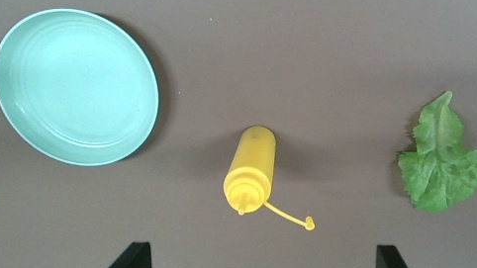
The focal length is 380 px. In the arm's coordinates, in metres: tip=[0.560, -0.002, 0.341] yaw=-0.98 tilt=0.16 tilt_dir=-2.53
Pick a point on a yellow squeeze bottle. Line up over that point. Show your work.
Yellow squeeze bottle: pixel (248, 171)
Spot straight below the gripper: (280, 89)
Gap right in the image ≈ -0.030 m
Gap up in the image ≈ -0.056 m
Image right, in the arm's axes = (cos(yaw), sin(yaw)) = (cos(-0.98), sin(-0.98)) = (0.557, -0.830)
Image up, in the arm's axes = (-sin(yaw), cos(yaw)) = (0.830, 0.557)
Move = gap right * image right + gap up * image up = -0.030 * (0.557, -0.830) + (-0.056) * (0.830, 0.557) = (-0.063, -0.006) m
Goal = tip + move = (0.560, -0.002) + (-0.063, -0.006) = (0.497, -0.008) m
Distance to move = sqrt((-0.063)^2 + (-0.006)^2) = 0.063 m
Lined up already (within 0.02 m)? 0.063 >= 0.02, so no
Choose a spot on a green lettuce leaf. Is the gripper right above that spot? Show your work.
Green lettuce leaf: pixel (440, 163)
Spot straight below the gripper: (280, 89)
Gap right in the image ≈ 0.216 m
Gap up in the image ≈ -0.104 m
Image right, in the arm's axes = (cos(yaw), sin(yaw)) = (cos(-0.98), sin(-0.98)) = (0.557, -0.830)
Image up, in the arm's axes = (-sin(yaw), cos(yaw)) = (0.830, 0.557)
Move = gap right * image right + gap up * image up = 0.216 * (0.557, -0.830) + (-0.104) * (0.830, 0.557) = (0.034, -0.237) m
Goal = tip + move = (0.560, -0.002) + (0.034, -0.237) = (0.594, -0.239) m
Distance to move = sqrt(0.034^2 + (-0.237)^2) = 0.239 m
Lined up (within 0.02 m)? 0.239 >= 0.02, so no
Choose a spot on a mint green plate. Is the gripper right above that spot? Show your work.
Mint green plate: pixel (75, 86)
Spot straight below the gripper: (280, 89)
Gap right in the image ≈ -0.260 m
Gap up in the image ≈ 0.008 m
Image right, in the arm's axes = (cos(yaw), sin(yaw)) = (cos(-0.98), sin(-0.98)) = (0.557, -0.830)
Image up, in the arm's axes = (-sin(yaw), cos(yaw)) = (0.830, 0.557)
Move = gap right * image right + gap up * image up = -0.260 * (0.557, -0.830) + 0.008 * (0.830, 0.557) = (-0.138, 0.220) m
Goal = tip + move = (0.560, -0.002) + (-0.138, 0.220) = (0.422, 0.218) m
Distance to move = sqrt((-0.138)^2 + 0.220^2) = 0.260 m
Lined up (within 0.02 m)? 0.260 >= 0.02, so no
